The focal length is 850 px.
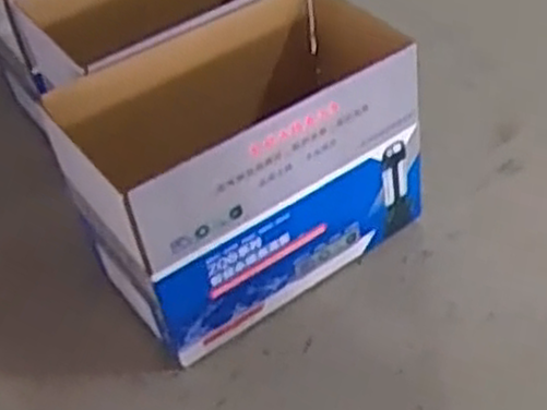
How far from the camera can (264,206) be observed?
3.174 ft

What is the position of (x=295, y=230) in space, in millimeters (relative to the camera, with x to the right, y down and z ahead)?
(26, 31, 1022)

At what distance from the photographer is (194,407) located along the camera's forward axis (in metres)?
1.014

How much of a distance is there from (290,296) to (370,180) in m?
0.178

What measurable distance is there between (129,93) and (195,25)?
0.142 metres

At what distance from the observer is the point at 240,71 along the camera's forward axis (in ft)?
3.608

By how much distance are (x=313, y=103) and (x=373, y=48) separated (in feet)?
0.787

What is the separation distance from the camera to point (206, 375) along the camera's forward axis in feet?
3.398

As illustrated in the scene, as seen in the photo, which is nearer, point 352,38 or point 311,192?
point 311,192

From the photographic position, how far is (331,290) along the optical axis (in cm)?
109.3

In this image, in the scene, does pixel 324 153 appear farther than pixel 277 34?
No

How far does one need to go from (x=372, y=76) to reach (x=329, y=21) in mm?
198

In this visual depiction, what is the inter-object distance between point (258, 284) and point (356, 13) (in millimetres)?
383

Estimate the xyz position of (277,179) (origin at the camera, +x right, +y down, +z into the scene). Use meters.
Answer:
(0.005, -0.029, 0.956)

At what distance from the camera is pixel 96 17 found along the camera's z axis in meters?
1.103

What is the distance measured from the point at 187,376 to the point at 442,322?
314mm

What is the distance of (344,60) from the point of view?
1.158 metres

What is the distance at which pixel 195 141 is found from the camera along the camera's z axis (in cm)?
107.3

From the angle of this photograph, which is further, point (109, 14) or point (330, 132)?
point (109, 14)

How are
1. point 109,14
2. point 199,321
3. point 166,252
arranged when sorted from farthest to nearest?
point 109,14
point 199,321
point 166,252

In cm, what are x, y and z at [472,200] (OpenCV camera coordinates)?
(27.9, -0.7, 118.2)

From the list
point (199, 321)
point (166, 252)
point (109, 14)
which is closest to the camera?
point (166, 252)

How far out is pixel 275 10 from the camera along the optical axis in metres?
1.106
